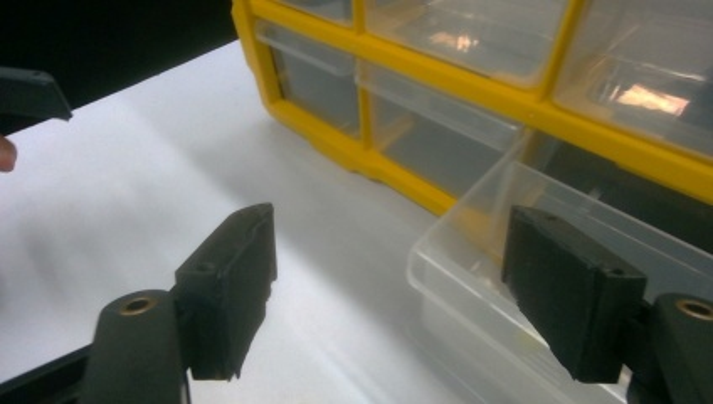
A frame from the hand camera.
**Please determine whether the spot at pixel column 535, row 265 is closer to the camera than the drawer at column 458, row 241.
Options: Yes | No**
Yes

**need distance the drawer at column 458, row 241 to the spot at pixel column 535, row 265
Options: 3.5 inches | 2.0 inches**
3.5 inches

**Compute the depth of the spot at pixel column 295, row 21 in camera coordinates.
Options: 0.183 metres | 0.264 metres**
0.264 metres

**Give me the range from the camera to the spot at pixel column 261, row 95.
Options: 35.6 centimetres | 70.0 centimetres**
35.6 centimetres

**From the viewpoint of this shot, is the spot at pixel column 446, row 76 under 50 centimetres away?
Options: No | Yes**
Yes

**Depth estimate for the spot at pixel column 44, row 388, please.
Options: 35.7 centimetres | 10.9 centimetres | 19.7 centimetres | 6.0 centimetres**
6.0 centimetres

